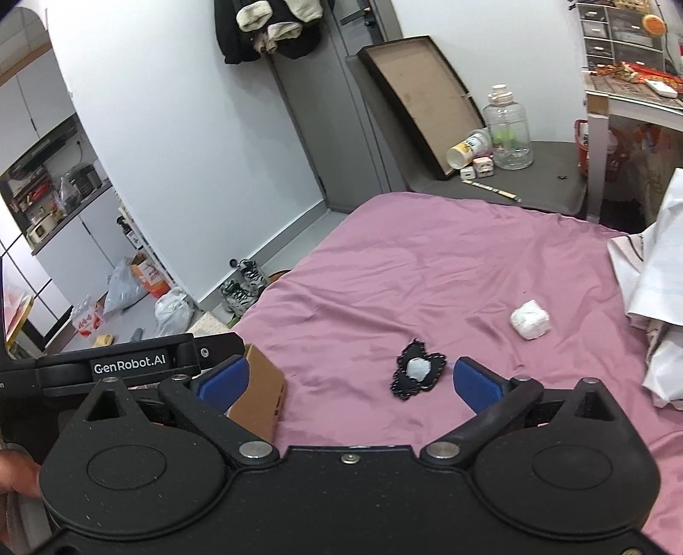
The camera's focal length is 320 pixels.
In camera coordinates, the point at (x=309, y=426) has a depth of 14.4 inches.
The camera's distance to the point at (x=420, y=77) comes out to 30.7 inches.
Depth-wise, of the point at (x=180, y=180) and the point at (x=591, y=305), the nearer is the point at (x=591, y=305).
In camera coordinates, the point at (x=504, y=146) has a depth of 28.2 inches.
